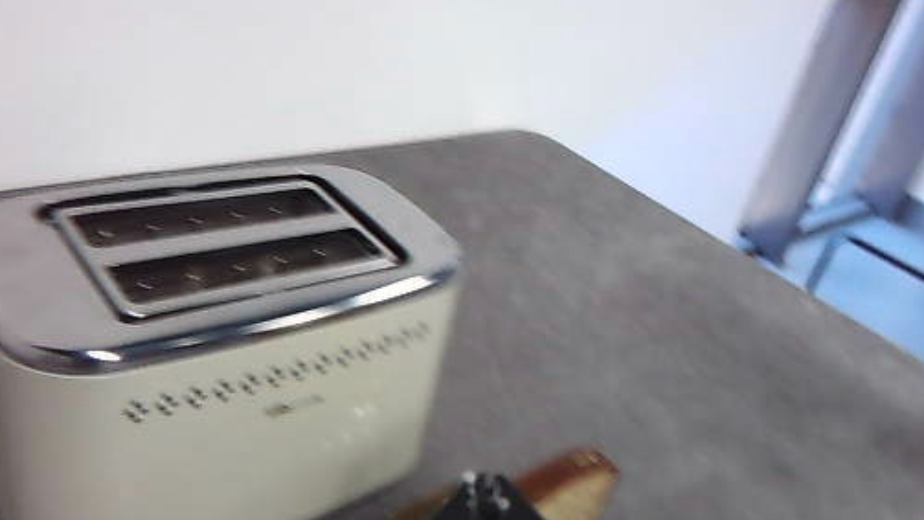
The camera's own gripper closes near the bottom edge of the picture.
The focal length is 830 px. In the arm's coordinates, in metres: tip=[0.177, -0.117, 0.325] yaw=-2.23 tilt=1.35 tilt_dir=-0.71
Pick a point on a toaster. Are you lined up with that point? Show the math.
Toaster: at (204, 348)
Spot straight below the gripper: below the picture
Offset right in the picture ≈ -0.102 m
Offset up in the picture ≈ 0.217 m
Picture right, in the arm's axes = (cos(yaw), sin(yaw)) = (cos(-2.23), sin(-2.23)) = (-0.612, -0.790)
Picture up, in the arm's axes = (-sin(yaw), cos(yaw)) = (0.790, -0.612)
Move = offset right × picture right + offset up × picture up = -0.102 × (-0.612, -0.790) + 0.217 × (0.790, -0.612) = (0.234, -0.052) m
New position = tip + move = (0.177, -0.117) + (0.234, -0.052) = (0.411, -0.169) m
Distance to move = √(0.234² + (-0.052)²) = 0.240 m
Lined up (within 0.02 m)? 0.240 ≥ 0.02, so no
